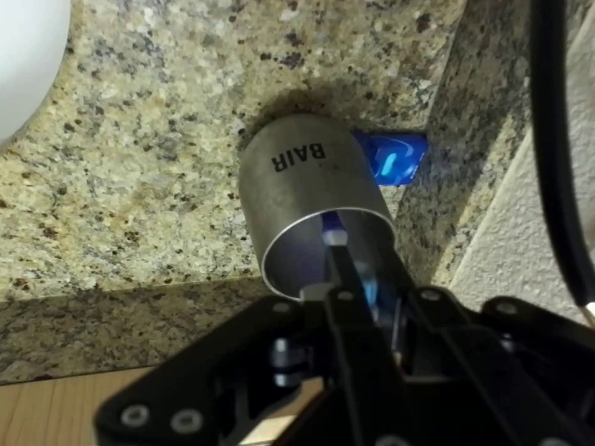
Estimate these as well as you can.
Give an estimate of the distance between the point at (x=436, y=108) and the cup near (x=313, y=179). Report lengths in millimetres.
About 129 millimetres, straight-line.
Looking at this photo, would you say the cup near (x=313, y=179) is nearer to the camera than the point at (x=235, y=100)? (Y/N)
Y.
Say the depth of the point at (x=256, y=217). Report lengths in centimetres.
About 26.0 centimetres.
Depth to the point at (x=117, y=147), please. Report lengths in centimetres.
Maybe 30.3 centimetres.
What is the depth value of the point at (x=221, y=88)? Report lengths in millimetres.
Roughly 287 millimetres.
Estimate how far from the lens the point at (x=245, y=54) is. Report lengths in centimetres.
27.3 centimetres, roughly.
